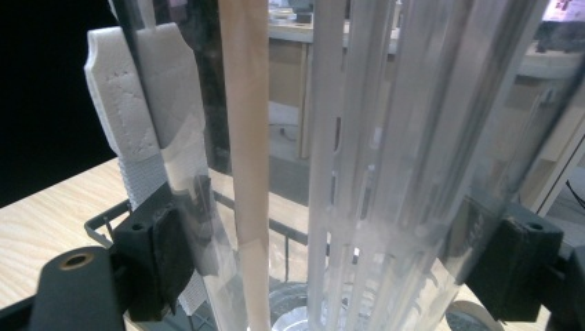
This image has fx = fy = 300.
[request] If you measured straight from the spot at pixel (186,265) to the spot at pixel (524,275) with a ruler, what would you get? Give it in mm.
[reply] 81 millimetres
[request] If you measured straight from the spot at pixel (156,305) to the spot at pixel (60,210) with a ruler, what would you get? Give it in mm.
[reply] 427 millimetres
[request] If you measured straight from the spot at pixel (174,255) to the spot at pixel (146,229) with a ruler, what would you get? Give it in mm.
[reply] 13 millimetres
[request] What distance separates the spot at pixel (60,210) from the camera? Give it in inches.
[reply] 15.5 inches
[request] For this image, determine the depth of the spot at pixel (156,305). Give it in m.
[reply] 0.069 metres
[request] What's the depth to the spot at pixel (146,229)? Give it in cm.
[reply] 6.4 centimetres
